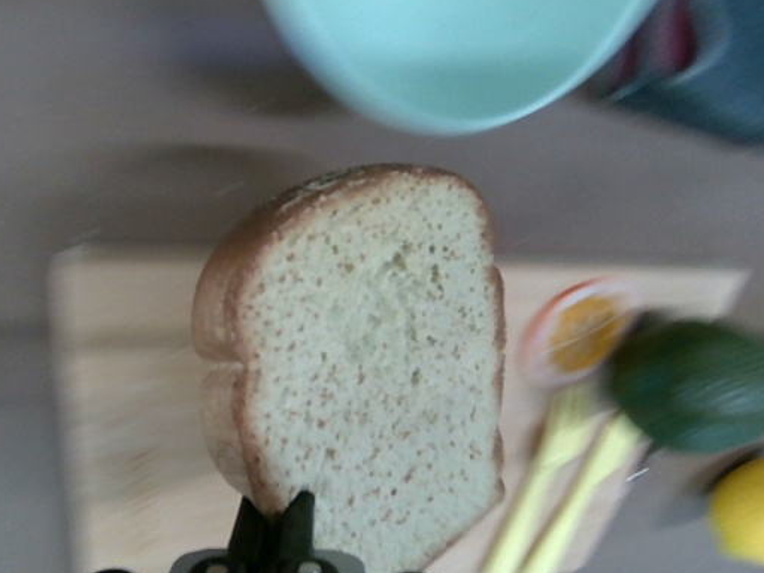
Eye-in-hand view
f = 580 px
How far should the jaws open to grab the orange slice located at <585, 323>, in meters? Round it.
0.06 m wide.
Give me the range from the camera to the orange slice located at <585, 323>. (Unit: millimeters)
It's roughly 279 mm from the lens.
